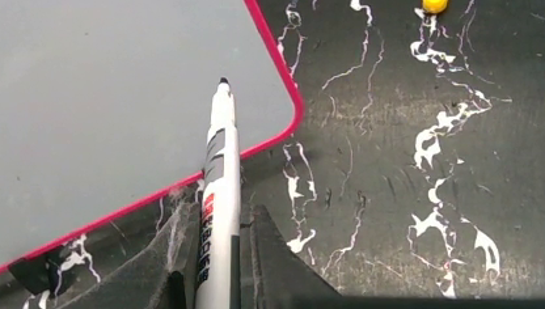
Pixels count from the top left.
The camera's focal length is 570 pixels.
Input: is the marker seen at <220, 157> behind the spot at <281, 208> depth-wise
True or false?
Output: false
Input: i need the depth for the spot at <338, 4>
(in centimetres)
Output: 42.9 cm
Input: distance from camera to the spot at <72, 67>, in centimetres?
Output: 29.3 cm
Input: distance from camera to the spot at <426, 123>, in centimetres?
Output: 38.1 cm
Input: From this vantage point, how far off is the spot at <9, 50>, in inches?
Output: 10.9 in
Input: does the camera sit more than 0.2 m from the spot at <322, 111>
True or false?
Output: true
